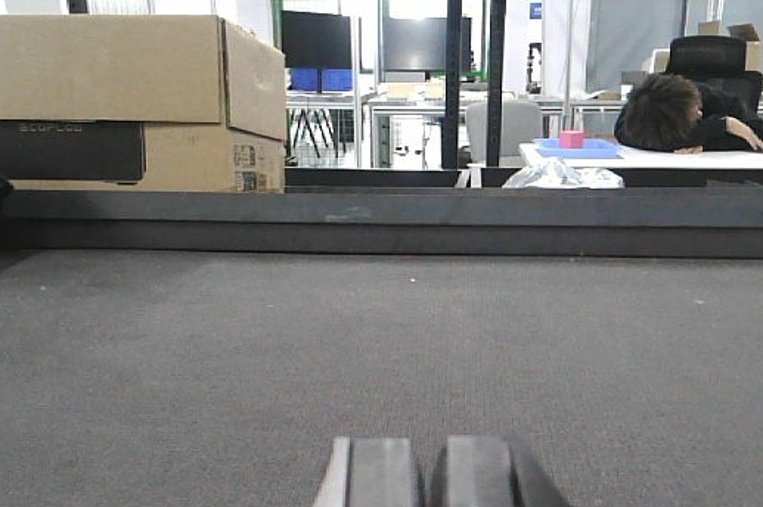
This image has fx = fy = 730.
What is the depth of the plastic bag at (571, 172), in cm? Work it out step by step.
Actual size: about 20.9 cm
Opposite edges: (515, 172), (614, 172)
Size in the image = 614 - 515 = 99 px
Depth = focal length * actual size / size in the image = 730 * 20.9 / 99 = 154.1 cm
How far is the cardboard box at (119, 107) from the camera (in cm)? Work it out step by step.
Actual size: about 20.7 cm
Opposite edges: (119, 187), (121, 16)
Size in the image = sqrt((121 - 119)^2 + (187 - 16)^2) = 171 px
Depth = focal length * actual size / size in the image = 730 * 20.7 / 171 = 88.4 cm
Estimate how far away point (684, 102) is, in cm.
203.9
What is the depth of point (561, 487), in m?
0.424
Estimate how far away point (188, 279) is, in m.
0.821
